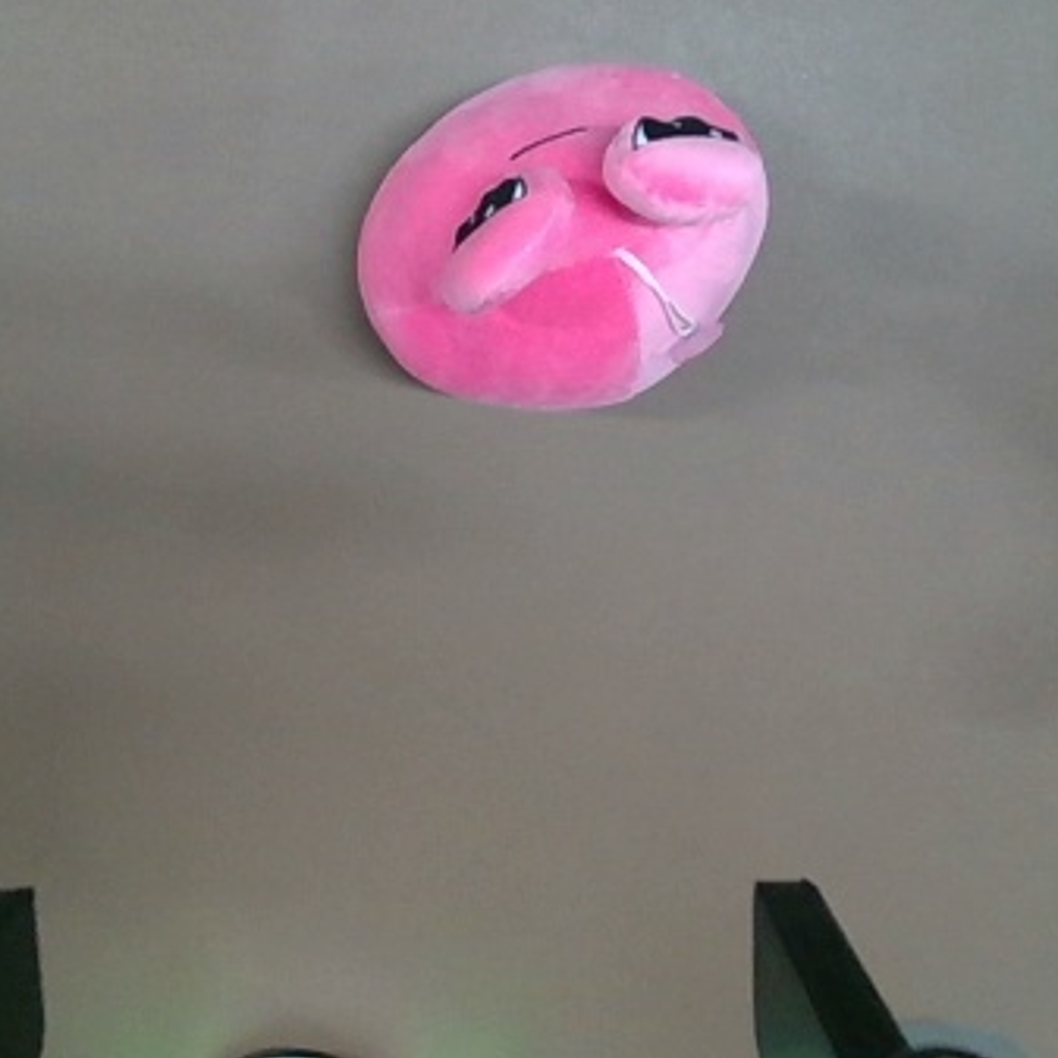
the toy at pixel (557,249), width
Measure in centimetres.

Close to 18.5 centimetres.

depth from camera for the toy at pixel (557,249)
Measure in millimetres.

About 505 millimetres from the camera.

